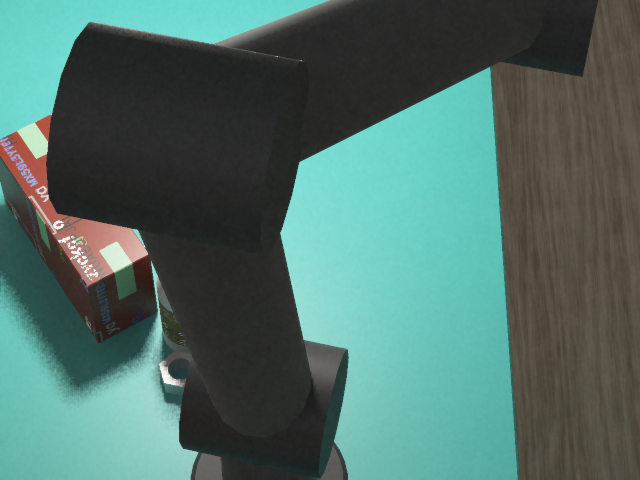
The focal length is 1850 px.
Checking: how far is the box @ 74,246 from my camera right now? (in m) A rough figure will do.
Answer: roughly 1.5m
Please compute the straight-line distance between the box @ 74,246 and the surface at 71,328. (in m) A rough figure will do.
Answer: roughly 0.1m
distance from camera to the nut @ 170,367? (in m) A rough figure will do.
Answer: roughly 1.6m
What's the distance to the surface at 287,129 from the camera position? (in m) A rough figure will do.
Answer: roughly 0.9m
